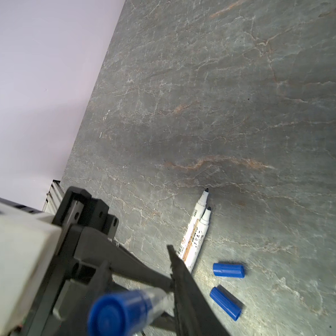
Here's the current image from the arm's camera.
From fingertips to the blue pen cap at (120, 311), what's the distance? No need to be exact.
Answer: 0.03 metres
